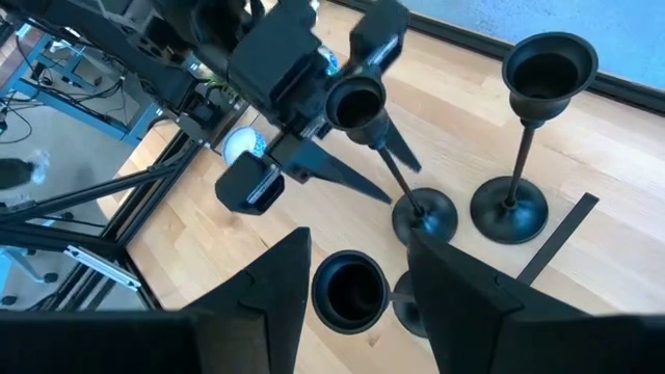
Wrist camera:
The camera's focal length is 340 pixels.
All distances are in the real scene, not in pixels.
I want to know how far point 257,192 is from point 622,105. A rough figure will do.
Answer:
0.51 metres
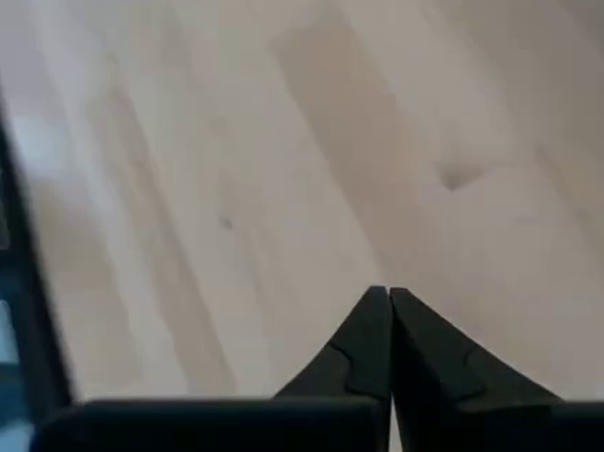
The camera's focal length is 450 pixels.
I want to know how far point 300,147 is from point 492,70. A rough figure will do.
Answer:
0.11 metres
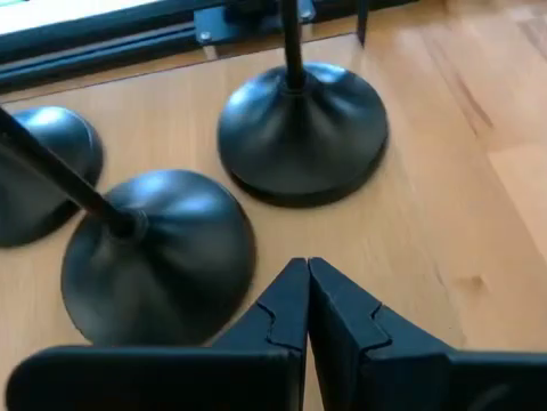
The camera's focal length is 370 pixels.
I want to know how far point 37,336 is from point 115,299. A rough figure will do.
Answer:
0.04 metres
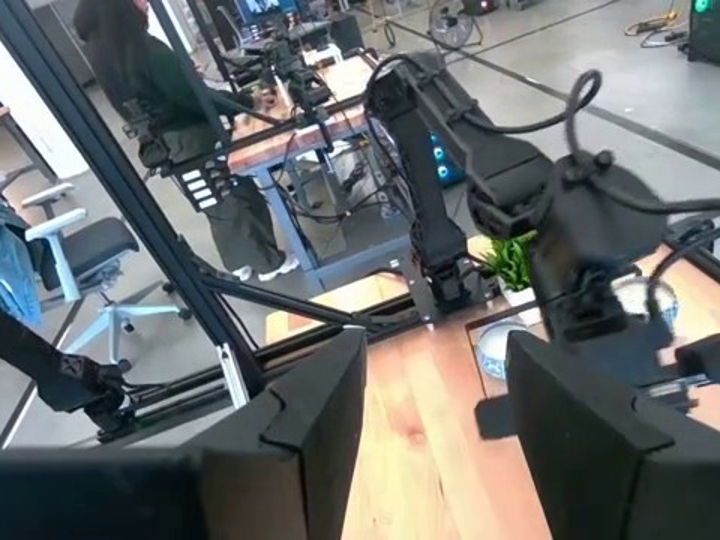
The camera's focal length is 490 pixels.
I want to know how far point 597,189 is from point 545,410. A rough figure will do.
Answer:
0.26 metres
